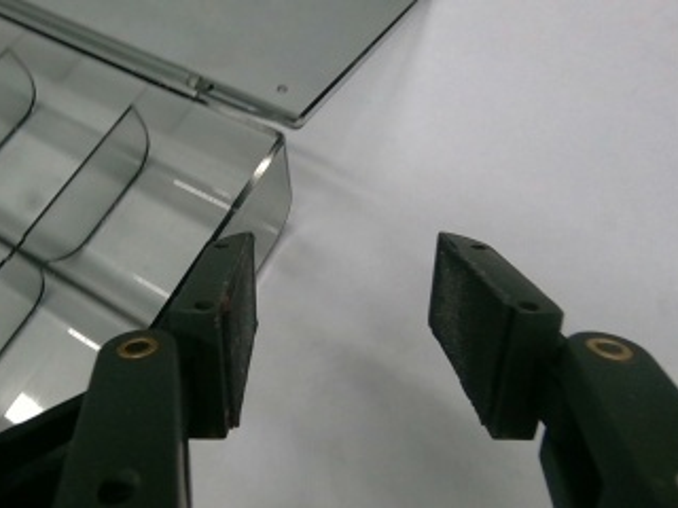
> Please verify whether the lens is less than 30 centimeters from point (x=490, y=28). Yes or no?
Yes.
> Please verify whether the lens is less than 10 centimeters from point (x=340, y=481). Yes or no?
No.
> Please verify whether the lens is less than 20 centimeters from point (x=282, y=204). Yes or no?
Yes.
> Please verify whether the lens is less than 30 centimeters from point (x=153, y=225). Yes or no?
Yes.
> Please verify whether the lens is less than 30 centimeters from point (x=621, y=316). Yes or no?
Yes.
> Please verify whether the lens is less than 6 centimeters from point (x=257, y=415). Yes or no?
No.
